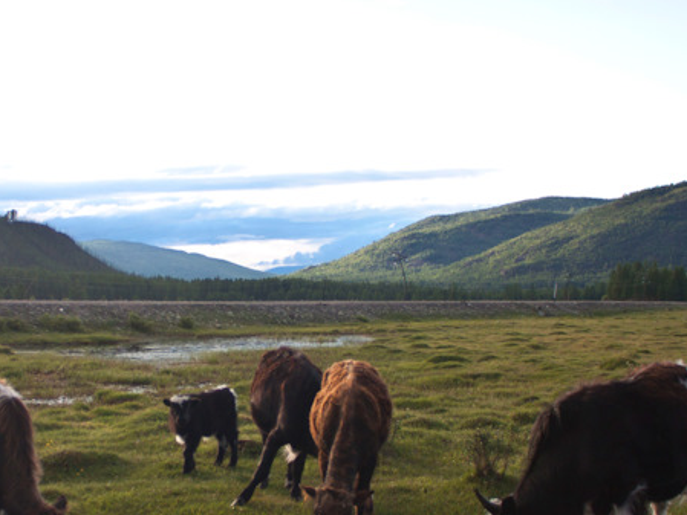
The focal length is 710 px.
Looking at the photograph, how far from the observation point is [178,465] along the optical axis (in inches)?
527

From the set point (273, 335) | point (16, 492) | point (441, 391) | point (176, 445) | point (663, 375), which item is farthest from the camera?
point (273, 335)

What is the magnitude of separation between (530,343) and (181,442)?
89.7ft

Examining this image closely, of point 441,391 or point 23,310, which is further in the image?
point 23,310

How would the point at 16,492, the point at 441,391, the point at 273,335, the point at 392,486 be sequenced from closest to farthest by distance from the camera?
the point at 16,492 < the point at 392,486 < the point at 441,391 < the point at 273,335

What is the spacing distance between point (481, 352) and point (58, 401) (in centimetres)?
2008

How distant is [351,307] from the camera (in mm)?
72370

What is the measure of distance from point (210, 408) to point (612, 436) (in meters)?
7.84

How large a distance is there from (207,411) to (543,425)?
7.12 metres

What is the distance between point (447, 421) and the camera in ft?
59.7

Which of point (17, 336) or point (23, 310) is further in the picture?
point (23, 310)

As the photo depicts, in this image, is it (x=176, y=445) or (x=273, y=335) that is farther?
(x=273, y=335)

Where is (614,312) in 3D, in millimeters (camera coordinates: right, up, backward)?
(28554, -6547, -84300)

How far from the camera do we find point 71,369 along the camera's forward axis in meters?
27.1

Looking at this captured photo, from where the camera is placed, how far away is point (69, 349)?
37.1 metres

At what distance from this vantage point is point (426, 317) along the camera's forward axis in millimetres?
74799

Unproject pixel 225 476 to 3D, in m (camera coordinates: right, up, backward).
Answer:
(-2.22, -4.15, -12.90)

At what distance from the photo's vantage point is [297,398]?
39.5ft

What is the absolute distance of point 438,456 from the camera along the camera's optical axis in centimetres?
1473

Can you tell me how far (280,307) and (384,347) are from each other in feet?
98.2

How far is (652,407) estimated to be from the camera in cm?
878

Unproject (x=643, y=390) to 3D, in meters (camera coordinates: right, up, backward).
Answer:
(3.39, -1.60, -8.96)

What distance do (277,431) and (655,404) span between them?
5.62 m
